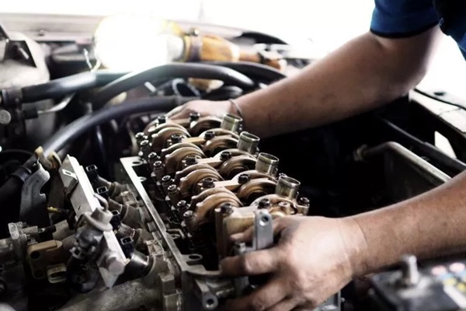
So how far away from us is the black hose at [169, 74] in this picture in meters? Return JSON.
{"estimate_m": 1.53}

